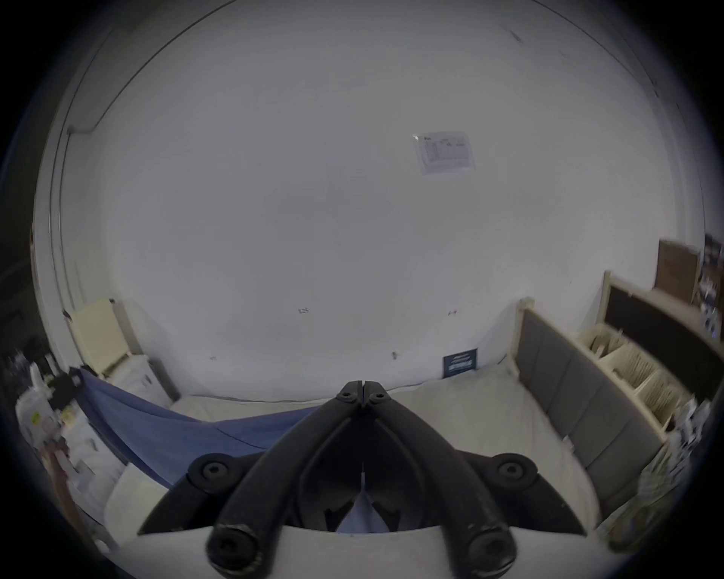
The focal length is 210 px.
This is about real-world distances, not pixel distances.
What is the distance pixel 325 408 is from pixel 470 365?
107.8 centimetres

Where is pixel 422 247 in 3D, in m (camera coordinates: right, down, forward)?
(0.230, -0.162, 0.781)

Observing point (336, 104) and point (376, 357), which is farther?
point (376, 357)

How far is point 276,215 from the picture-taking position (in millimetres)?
736

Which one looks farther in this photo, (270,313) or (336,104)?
(270,313)

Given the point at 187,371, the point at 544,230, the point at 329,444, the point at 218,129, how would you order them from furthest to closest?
the point at 187,371 → the point at 544,230 → the point at 218,129 → the point at 329,444

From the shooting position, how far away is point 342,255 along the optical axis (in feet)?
2.582

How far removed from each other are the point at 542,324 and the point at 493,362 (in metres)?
0.453

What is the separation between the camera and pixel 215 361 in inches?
36.87

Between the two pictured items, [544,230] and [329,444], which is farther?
[544,230]

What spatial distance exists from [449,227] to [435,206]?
0.321 ft

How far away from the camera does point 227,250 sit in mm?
771

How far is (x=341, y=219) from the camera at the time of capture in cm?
74.8

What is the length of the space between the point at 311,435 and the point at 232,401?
1268 mm

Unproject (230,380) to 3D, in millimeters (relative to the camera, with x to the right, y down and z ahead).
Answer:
(-720, 499, 970)

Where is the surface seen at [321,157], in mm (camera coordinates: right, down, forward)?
(-148, -481, 675)

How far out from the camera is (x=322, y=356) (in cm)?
91.2

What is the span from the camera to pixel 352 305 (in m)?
0.845

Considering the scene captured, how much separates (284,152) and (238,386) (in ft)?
3.827

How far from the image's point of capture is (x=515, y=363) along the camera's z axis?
2.383ft

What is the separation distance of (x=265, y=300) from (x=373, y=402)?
851 mm

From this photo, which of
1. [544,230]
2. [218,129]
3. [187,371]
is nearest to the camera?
[218,129]

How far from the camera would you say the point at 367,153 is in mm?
675
